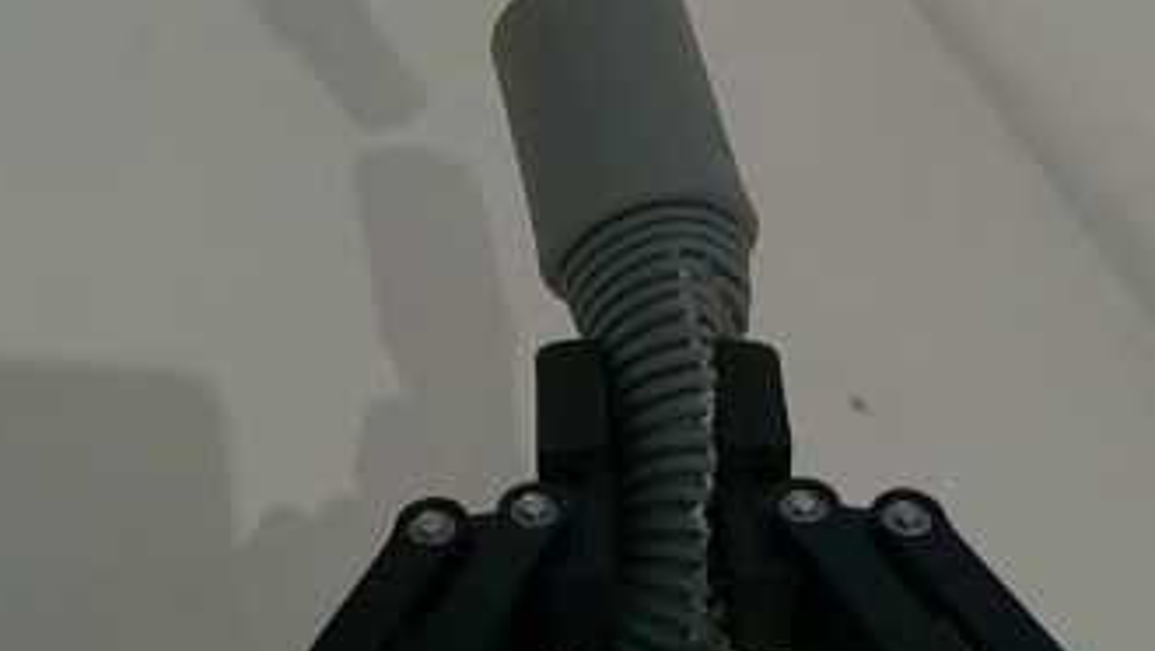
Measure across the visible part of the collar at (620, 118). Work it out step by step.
Real size ≈ 2.8 cm
Endpoints: (515, 143), (716, 96)
Apparent size = √((716 − 515)² + (143 − 96)²) = 206 px
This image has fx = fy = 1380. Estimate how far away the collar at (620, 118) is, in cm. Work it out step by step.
Depth = focal length × real size / apparent size = 1380 × 2.8 / 206 = 18.8 cm
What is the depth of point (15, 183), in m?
0.273
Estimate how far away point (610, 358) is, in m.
0.169
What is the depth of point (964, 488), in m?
0.367
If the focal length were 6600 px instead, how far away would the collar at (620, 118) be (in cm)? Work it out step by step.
Depth = focal length × real size / apparent size = 6600 × 2.8 / 206 = 89.7 cm
